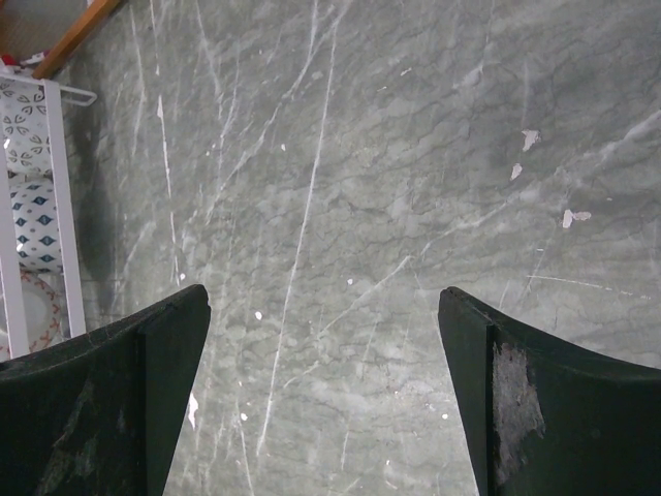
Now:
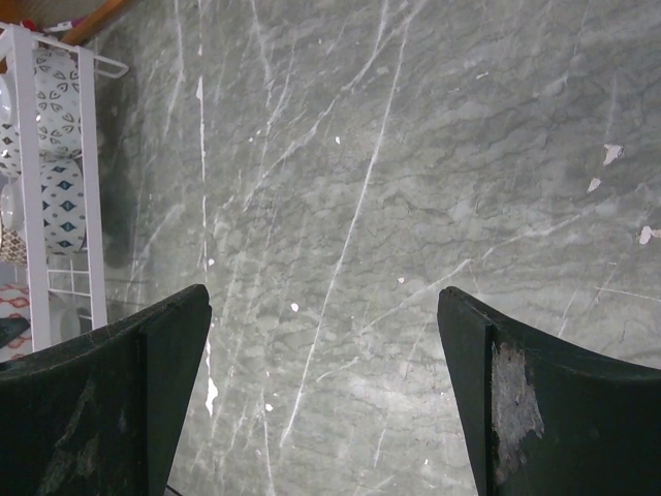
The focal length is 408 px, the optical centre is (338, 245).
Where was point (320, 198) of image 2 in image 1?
[272, 206]
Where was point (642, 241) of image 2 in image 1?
[565, 225]
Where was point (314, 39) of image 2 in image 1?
[255, 50]
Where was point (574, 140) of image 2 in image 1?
[494, 128]
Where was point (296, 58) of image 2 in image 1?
[241, 70]
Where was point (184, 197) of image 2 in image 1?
[154, 215]
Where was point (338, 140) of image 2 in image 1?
[283, 147]
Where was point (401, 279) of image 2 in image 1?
[350, 280]
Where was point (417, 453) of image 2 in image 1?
[379, 454]
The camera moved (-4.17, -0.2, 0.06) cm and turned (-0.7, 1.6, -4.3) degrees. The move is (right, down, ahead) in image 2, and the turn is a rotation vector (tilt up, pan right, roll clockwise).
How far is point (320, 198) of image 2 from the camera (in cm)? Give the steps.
Same point in image 1: (272, 206)
Lens distortion: small
Corrected for the turn = (272, 206) rotated by (0.7, -1.6, 4.3) degrees = (263, 195)
Shift in x = 263 − 320 = -57 px
Pixels from centre = 263 − 338 = -75 px
Depth = (focal length × move right − pixels from centre × move ahead) ÷ shift = (408 × (-4.17) − (-75) × 0.06) ÷ (-57) = (-1701.36 − (-4.5)) ÷ (-57) = -1696.86 ÷ (-57) = 29.8 cm
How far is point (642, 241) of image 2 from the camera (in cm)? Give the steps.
Same point in image 1: (565, 225)
Lens distortion: small
Corrected for the turn = (565, 225) rotated by (0.7, -1.6, 4.3) degrees = (551, 237)
Shift in x = 551 − 642 = -91 px
Pixels from centre = 551 − 338 = 213 px
Depth = (focal length × move right − pixels from centre × move ahead) ÷ shift = (408 × (-4.17) − 213 × 0.06) ÷ (-91) = (-1701.36 − 12.78) ÷ (-91) = -1714.14 ÷ (-91) = 18.8 cm
